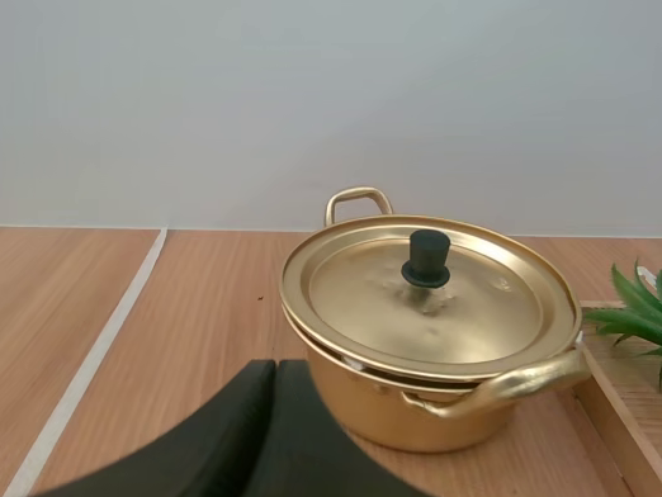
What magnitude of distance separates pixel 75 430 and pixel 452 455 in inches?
8.52

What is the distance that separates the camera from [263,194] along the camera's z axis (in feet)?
1.58

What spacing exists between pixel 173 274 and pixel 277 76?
0.19 m

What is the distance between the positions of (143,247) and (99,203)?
0.07 m

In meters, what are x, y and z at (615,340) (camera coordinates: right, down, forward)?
(0.203, 0.066, 0.347)

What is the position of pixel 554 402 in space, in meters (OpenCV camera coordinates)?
(0.141, 0.097, 0.307)

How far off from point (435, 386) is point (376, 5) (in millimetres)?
314

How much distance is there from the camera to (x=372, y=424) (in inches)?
10.24

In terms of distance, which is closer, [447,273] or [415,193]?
[447,273]

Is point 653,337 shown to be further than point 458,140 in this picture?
No

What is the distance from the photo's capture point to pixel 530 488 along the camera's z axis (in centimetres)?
25.4

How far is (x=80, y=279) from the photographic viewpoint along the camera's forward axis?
0.42 metres

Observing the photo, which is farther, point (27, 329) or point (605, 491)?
point (27, 329)

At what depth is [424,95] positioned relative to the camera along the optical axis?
1.426 feet

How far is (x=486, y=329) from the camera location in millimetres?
254

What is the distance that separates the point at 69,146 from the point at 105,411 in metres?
0.27

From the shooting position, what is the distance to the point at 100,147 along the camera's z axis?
45.7cm

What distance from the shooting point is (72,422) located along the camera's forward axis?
0.29 metres

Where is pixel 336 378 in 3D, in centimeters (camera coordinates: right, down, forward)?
(0.3, 6.6, 25.0)

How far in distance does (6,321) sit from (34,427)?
123 mm

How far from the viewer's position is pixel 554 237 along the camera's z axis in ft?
1.65
